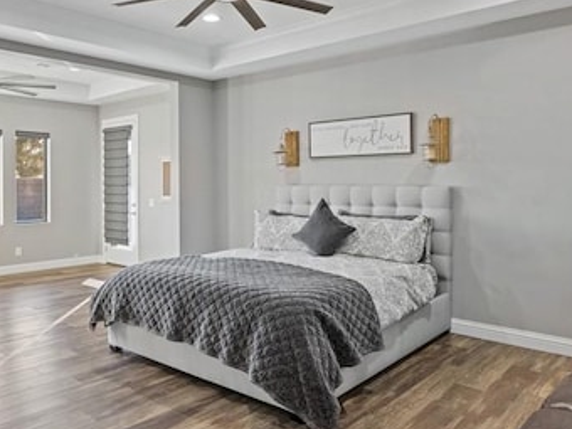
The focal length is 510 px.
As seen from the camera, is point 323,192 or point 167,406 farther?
point 323,192

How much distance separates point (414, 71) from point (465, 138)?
2.64ft

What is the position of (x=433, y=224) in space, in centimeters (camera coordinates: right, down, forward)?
(131, 8, 478)

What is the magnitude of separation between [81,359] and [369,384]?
2163 mm

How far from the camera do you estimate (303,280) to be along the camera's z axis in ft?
11.6

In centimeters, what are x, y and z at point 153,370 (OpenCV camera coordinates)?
(-97, 114, 374)

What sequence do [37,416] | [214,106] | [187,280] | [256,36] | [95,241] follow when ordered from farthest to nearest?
[95,241] → [214,106] → [256,36] → [187,280] → [37,416]

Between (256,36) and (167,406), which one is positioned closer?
(167,406)

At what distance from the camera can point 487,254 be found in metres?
4.63

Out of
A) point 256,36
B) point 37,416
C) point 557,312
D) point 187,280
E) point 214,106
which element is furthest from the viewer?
point 214,106

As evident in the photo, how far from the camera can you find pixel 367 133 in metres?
5.22

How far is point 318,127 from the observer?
556 centimetres

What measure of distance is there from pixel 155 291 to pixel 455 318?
2.75 m

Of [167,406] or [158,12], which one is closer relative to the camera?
[167,406]

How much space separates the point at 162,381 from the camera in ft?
11.7

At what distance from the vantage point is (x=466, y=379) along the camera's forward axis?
12.3 feet

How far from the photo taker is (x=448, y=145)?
4.76m

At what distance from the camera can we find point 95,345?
422 cm

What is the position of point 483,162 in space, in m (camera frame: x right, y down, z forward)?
(1.69, -0.46, 4.60)

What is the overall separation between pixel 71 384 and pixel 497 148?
3.82 metres

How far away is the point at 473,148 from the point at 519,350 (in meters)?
1.71

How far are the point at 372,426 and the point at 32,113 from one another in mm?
6844

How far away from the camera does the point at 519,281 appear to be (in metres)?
4.50
